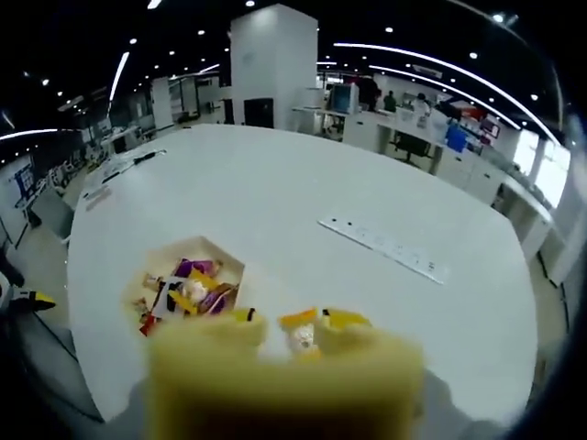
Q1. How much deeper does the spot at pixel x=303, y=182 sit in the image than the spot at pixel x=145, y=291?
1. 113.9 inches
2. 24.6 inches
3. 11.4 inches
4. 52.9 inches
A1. 3

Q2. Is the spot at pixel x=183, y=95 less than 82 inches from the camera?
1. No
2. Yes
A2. 1

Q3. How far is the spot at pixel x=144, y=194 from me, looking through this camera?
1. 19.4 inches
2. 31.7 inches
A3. 1

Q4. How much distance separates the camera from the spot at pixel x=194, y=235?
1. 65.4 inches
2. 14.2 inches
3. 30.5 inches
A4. 2

